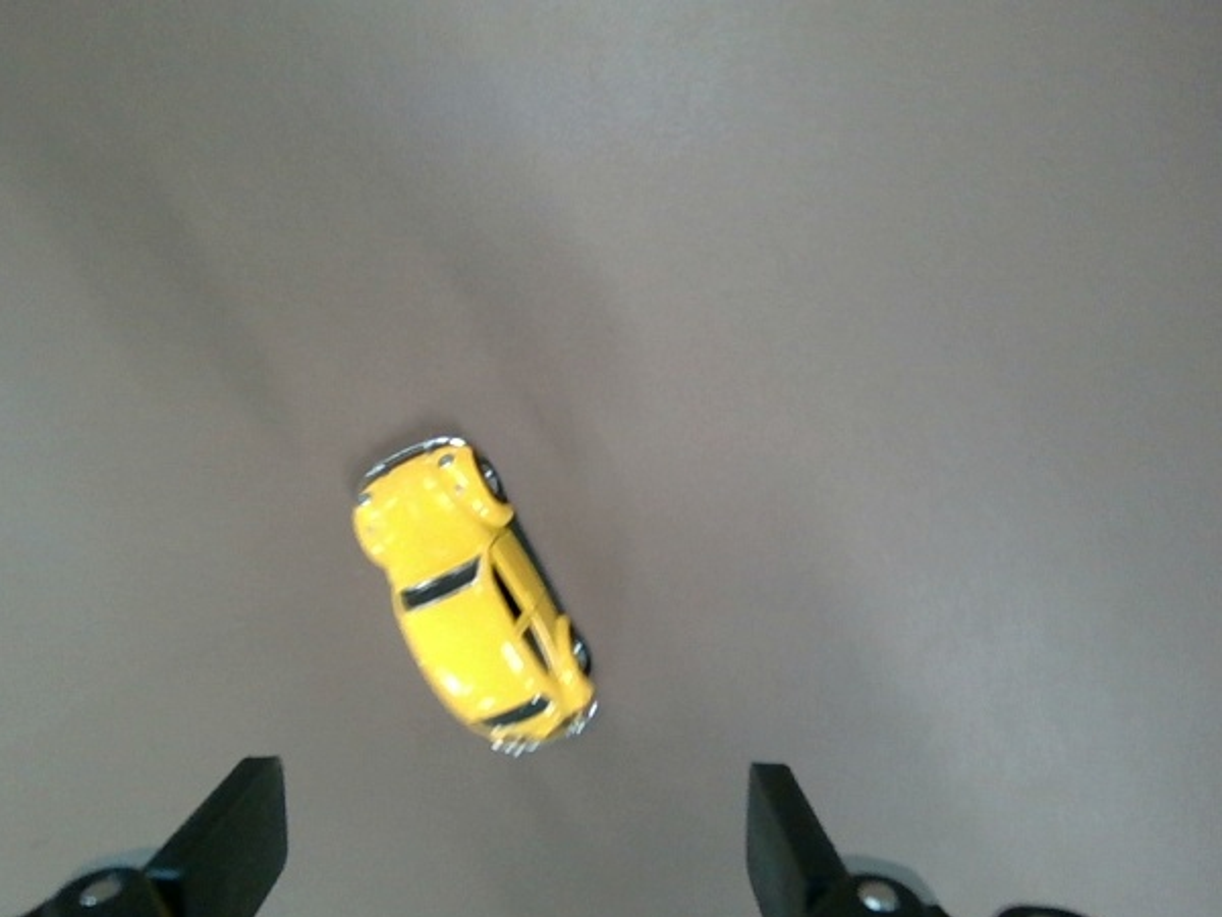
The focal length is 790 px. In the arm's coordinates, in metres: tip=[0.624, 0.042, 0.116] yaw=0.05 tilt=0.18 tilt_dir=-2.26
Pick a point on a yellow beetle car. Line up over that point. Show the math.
Yellow beetle car: pixel (500, 653)
Going straight down, the gripper lands at: (580, 587)
Gap right in the image ≈ -0.020 m
Gap up in the image ≈ -0.009 m
Image right, in the arm's axes = (cos(yaw), sin(yaw)) = (cos(0.05), sin(0.05)) = (0.999, 0.050)
Image up, in the arm's axes = (-sin(yaw), cos(yaw)) = (-0.050, 0.999)
Move = gap right × image right + gap up × image up = -0.020 × (0.999, 0.050) + (-0.009) × (-0.050, 0.999) = (-0.020, -0.010) m
Goal = tip + move = (0.624, 0.042) + (-0.020, -0.010) = (0.604, 0.032) m
Distance to move = √((-0.020)² + (-0.010)²) = 0.022 m
Already lined up (within 0.02 m)? 0.022 ≥ 0.02, so no
